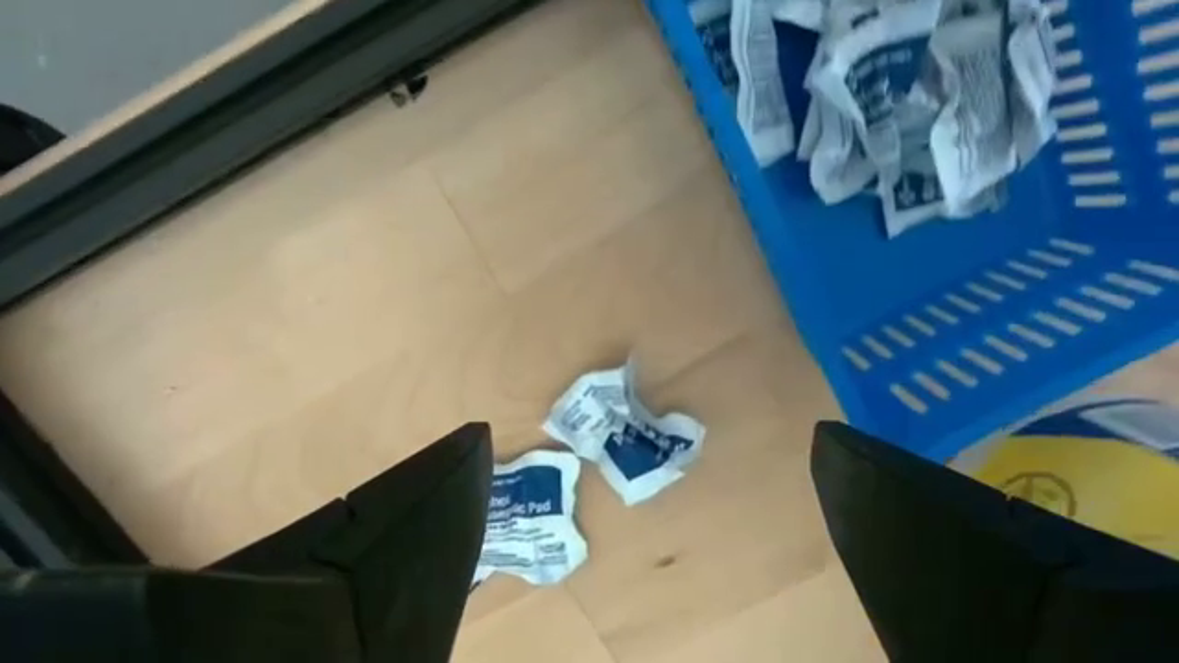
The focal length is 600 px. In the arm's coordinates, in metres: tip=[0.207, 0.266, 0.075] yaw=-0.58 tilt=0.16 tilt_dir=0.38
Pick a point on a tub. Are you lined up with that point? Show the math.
Tub: at (1087, 481)
Where the gripper would land: (605, 344)
Error right in the image ≈ 0.126 m
Error up in the image ≈ -0.031 m
Image right, in the arm's axes = (cos(yaw), sin(yaw)) = (cos(-0.58), sin(-0.58)) = (0.836, -0.548)
Image up, in the arm's axes = (-sin(yaw), cos(yaw)) = (0.548, 0.836)
Move = error right * image right + error up * image up = 0.126 * (0.836, -0.548) + (-0.031) * (0.548, 0.836) = (0.088, -0.095) m
Goal = tip + move = (0.207, 0.266) + (0.088, -0.095) = (0.295, 0.171) m
Length of the move = sqrt(0.088^2 + (-0.095)^2) = 0.129 m
Lined up (within 0.02 m)? 0.129 >= 0.02, so no
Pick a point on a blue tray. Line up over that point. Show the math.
Blue tray: at (922, 240)
Where the gripper would land: (605, 344)
Error right in the image ≈ 0.097 m
Error up in the image ≈ 0.031 m
Image right, in the arm's axes = (cos(yaw), sin(yaw)) = (cos(-0.58), sin(-0.58)) = (0.836, -0.548)
Image up, in the arm's axes = (-sin(yaw), cos(yaw)) = (0.548, 0.836)
Move = error right * image right + error up * image up = 0.097 * (0.836, -0.548) + 0.031 * (0.548, 0.836) = (0.098, -0.027) m
Goal = tip + move = (0.207, 0.266) + (0.098, -0.027) = (0.305, 0.239) m
Length of the move = sqrt(0.098^2 + (-0.027)^2) = 0.102 m
Lined up before the move (within 0.02 m)? 0.102 >= 0.02, so no
